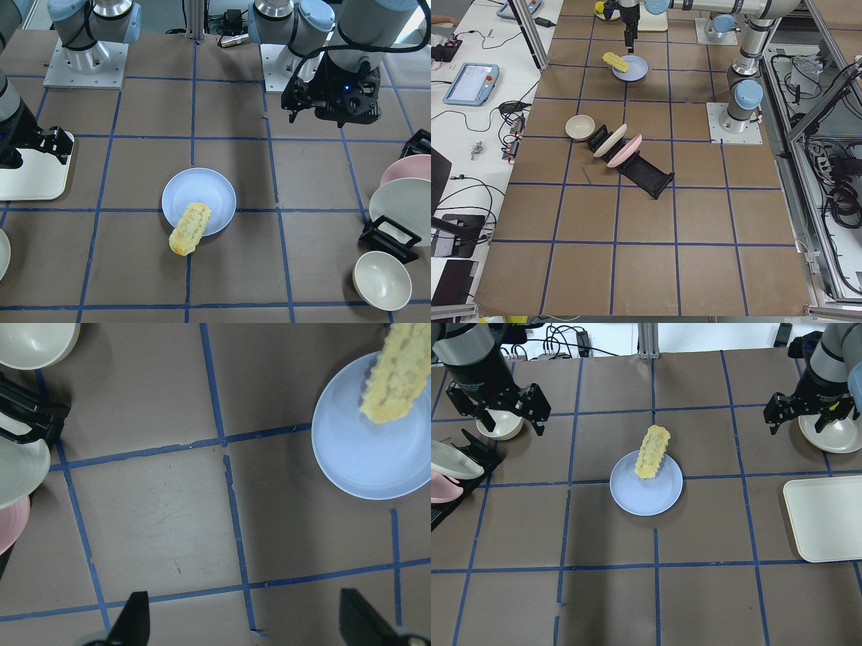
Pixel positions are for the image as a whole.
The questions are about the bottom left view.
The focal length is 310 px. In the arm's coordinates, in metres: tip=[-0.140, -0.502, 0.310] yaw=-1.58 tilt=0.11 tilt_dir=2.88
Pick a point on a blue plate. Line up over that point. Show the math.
Blue plate: at (364, 450)
Spot straight below the gripper: (231, 479)
Offset right in the picture ≈ 0.191 m
Offset up in the picture ≈ 0.043 m
Picture right, in the arm's axes = (cos(yaw), sin(yaw)) = (cos(-1.58), sin(-1.58)) = (-0.009, -1.000)
Picture up, in the arm's axes = (-sin(yaw), cos(yaw)) = (1.000, -0.009)
Move = offset right × picture right + offset up × picture up = 0.191 × (-0.009, -1.000) + 0.043 × (1.000, -0.009) = (0.041, -0.191) m
New position = tip + move = (-0.140, -0.502) + (0.041, -0.191) = (-0.099, -0.693) m
Length of the move = √(0.041² + (-0.191)²) = 0.195 m
Lined up before the move (within 0.02 m)? 0.195 ≥ 0.02, so no
